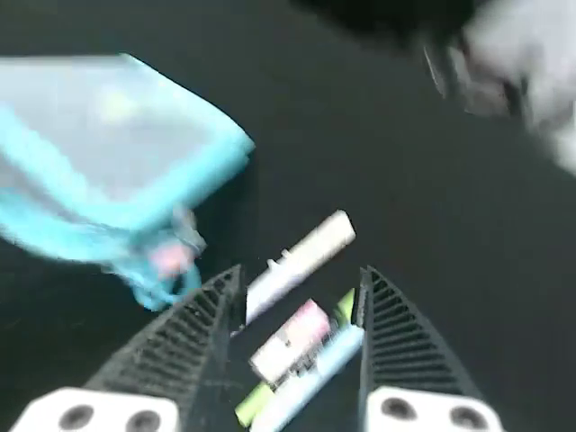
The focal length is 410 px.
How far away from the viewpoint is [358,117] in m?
0.370

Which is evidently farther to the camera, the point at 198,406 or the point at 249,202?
the point at 249,202

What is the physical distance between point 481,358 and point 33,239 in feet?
1.028

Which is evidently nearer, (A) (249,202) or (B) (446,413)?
(B) (446,413)

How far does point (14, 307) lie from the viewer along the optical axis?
25.6cm

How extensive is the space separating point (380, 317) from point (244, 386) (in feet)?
0.624

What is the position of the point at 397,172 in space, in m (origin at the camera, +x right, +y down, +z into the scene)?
(0.101, -0.035, 0.356)

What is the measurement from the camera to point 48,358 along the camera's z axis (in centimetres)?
25.0

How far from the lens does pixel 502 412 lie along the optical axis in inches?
11.68

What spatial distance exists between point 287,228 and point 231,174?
0.062 metres

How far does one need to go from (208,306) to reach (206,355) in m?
0.019

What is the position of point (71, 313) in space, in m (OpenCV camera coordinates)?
(-0.135, 0.064, 0.262)

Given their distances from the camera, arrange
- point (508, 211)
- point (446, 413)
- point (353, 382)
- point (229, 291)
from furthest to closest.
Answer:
1. point (508, 211)
2. point (353, 382)
3. point (229, 291)
4. point (446, 413)

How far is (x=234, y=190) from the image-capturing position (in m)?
0.319

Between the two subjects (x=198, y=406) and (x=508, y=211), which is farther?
(x=508, y=211)

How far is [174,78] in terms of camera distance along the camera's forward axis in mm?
344

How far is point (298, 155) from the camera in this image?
1.124 feet

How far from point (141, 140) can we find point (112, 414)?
254mm

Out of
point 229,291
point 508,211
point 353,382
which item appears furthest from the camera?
point 508,211

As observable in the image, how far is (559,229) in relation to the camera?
369 mm

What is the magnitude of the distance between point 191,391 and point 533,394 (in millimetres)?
323

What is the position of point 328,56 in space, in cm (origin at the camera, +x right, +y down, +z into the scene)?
(4.4, -15.0, 39.1)

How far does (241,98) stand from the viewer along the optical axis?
1.154ft
